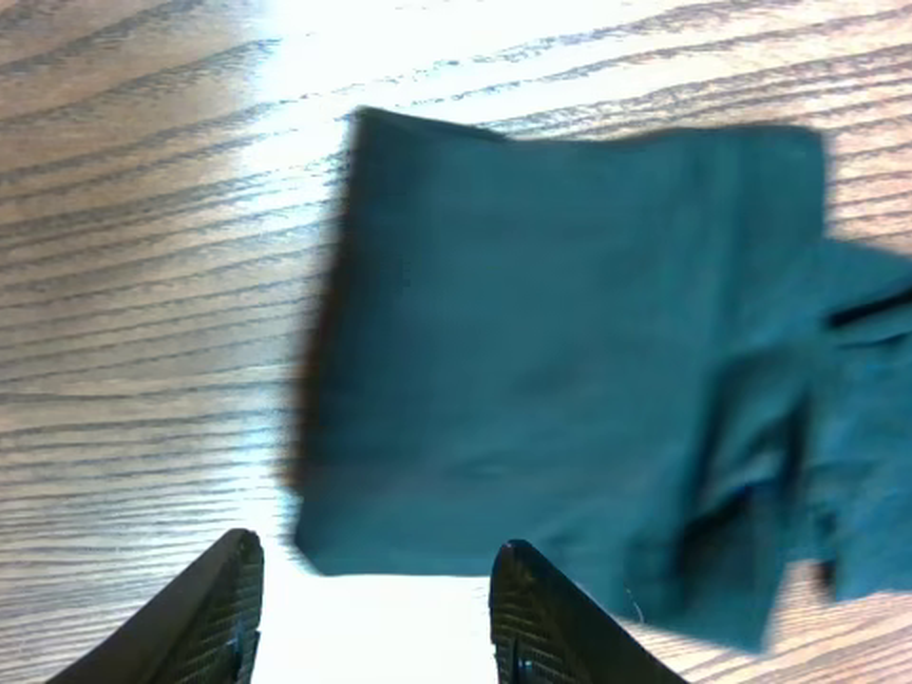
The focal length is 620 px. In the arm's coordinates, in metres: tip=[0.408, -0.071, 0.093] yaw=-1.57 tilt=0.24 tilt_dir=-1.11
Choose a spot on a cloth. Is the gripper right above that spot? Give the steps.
Cloth: pixel (652, 382)
Spot straight below the gripper: (309, 342)
Offset right in the picture ≈ 0.122 m
Offset up in the picture ≈ -0.024 m
Picture right, in the arm's axes = (cos(yaw), sin(yaw)) = (cos(-1.57), sin(-1.57)) = (0.001, -1.000)
Picture up, in the arm's axes = (-sin(yaw), cos(yaw)) = (1.000, 0.001)
Move = offset right × picture right + offset up × picture up = 0.122 × (0.001, -1.000) + (-0.024) × (1.000, 0.001) = (-0.024, -0.122) m
Goal = tip + move = (0.408, -0.071) + (-0.024, -0.122) = (0.384, -0.193) m
Length of the move = √((-0.024)² + (-0.122)²) = 0.124 m
Lined up (within 0.02 m)? 0.124 ≥ 0.02, so no
